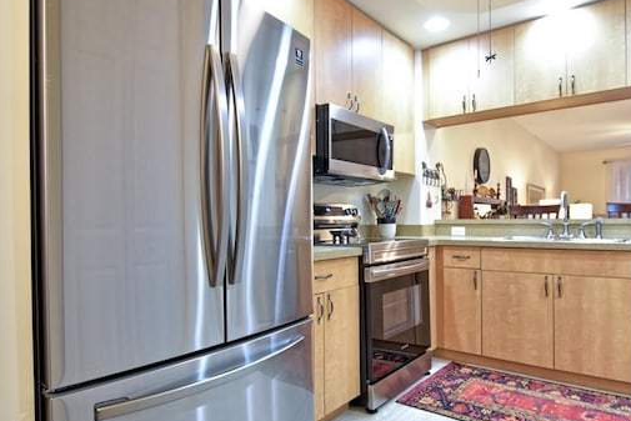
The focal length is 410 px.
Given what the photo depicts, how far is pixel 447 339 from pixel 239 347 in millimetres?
2127

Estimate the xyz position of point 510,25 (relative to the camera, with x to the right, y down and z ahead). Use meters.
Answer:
(1.41, -1.34, 2.95)

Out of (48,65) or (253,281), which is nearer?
(48,65)

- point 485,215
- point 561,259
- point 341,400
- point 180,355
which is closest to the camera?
point 180,355

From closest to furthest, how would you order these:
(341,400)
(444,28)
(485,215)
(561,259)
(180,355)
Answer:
(180,355), (341,400), (561,259), (444,28), (485,215)

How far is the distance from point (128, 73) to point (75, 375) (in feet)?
2.42

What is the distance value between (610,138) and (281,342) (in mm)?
7348

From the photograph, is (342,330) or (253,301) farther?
(342,330)

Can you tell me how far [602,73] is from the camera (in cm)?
257

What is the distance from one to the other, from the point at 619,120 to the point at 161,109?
6.40 m

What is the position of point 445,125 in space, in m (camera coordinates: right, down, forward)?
(1.13, -0.73, 3.55)

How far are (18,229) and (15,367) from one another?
311 millimetres

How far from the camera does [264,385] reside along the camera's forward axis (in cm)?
140

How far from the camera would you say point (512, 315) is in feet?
8.83

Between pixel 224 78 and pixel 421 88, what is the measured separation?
8.07 feet

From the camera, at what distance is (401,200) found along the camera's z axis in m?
3.45

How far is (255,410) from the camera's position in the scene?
4.47ft

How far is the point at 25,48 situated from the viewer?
0.99m

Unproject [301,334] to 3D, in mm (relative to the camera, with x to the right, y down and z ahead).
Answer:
(-50, 477, 1583)

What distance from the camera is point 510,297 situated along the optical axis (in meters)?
2.70

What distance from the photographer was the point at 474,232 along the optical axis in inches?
135

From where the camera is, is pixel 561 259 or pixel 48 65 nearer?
pixel 48 65

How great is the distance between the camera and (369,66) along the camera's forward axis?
2.87 metres
